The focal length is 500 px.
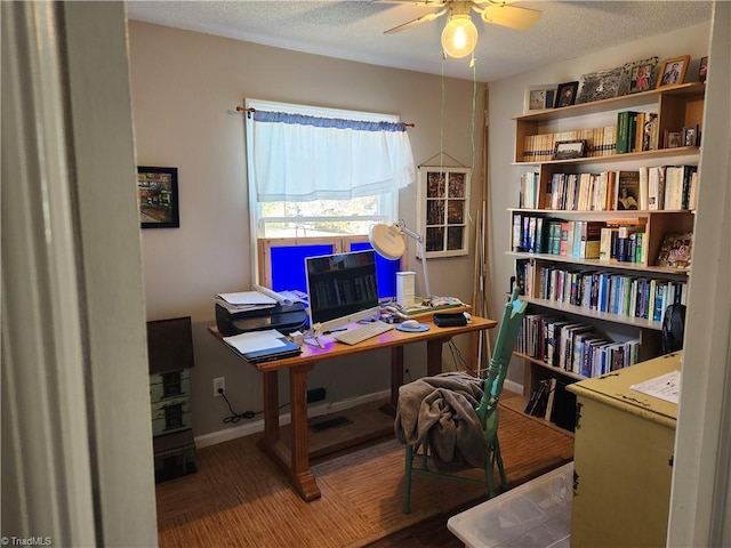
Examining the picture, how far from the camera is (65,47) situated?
41 cm

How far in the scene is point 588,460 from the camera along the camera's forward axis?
4.36 ft

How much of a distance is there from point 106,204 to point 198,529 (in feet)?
7.46

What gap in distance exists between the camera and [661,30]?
111 inches

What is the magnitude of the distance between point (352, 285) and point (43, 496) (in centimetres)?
248

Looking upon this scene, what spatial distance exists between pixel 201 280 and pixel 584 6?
2.52 metres

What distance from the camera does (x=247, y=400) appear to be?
10.6 ft

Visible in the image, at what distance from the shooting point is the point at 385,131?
347 centimetres

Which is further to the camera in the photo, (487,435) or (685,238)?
(685,238)

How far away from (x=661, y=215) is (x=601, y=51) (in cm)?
116

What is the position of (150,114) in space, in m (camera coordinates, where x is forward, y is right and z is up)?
(2.73, -1.18, 0.87)

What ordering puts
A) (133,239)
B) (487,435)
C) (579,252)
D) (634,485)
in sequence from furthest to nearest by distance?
(579,252), (487,435), (634,485), (133,239)

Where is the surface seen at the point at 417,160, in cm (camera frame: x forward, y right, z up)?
(374, 39, 85)

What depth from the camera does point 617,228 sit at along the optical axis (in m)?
3.10

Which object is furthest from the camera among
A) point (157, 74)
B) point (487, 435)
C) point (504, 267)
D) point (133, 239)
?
point (504, 267)

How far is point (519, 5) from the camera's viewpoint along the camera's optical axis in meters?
2.47

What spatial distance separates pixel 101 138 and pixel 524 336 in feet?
11.4

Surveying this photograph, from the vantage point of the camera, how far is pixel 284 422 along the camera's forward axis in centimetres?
335

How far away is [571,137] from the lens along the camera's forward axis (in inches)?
130

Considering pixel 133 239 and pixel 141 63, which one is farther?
pixel 141 63

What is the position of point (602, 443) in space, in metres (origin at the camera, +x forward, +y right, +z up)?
(1.30, 0.62, -0.44)

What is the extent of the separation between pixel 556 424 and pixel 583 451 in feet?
7.03
